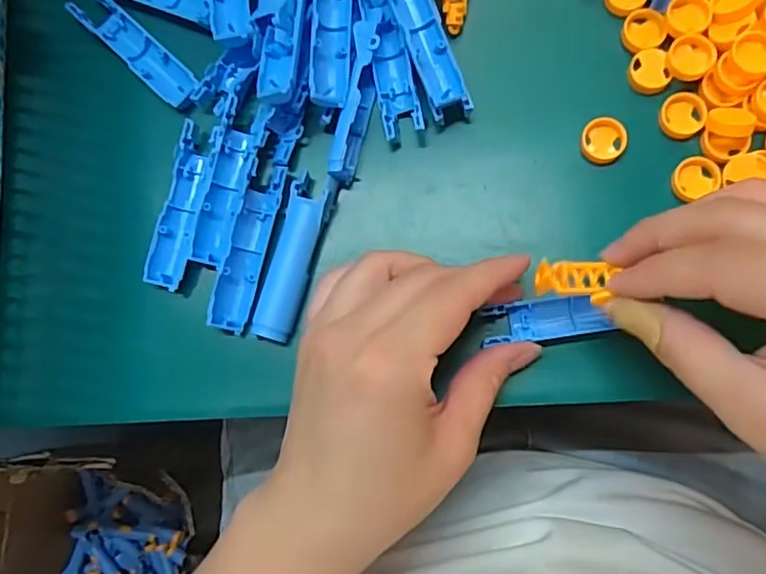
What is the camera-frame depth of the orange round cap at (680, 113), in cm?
27.3
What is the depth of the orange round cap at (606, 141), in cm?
27.4
